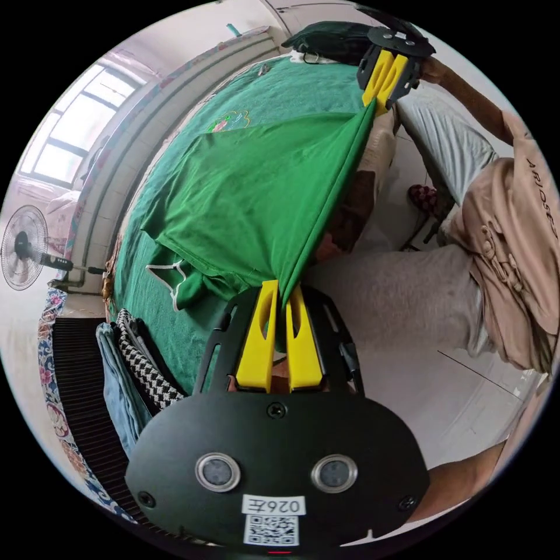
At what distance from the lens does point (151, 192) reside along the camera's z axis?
1.571 feet

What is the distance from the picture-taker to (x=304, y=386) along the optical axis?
0.202 feet

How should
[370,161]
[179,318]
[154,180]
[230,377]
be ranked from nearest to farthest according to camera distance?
1. [230,377]
2. [370,161]
3. [179,318]
4. [154,180]

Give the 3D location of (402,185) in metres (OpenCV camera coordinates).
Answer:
(0.521, -0.430, 0.517)

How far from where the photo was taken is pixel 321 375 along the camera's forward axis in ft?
0.21

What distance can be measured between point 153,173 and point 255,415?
2.989 ft

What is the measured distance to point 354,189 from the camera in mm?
243

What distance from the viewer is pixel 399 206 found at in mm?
530

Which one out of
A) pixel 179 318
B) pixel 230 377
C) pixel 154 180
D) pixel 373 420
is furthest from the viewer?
pixel 154 180

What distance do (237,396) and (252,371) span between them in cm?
1.7

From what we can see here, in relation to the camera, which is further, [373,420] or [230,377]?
[230,377]

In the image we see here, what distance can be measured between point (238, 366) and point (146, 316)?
0.54 m

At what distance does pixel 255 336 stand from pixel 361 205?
285mm

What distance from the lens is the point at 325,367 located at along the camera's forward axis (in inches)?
2.62

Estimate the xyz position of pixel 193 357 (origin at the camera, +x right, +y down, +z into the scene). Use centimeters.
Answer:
(-19.4, 16.0, 30.6)

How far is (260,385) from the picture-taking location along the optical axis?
0.201ft

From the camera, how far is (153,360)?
1.070 ft

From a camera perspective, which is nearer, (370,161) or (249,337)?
(249,337)

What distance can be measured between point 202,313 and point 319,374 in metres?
0.29

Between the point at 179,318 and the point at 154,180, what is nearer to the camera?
the point at 179,318

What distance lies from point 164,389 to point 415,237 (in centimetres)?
91.4

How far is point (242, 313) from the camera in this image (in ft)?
0.30

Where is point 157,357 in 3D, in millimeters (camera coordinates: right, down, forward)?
(-342, 200, 344)
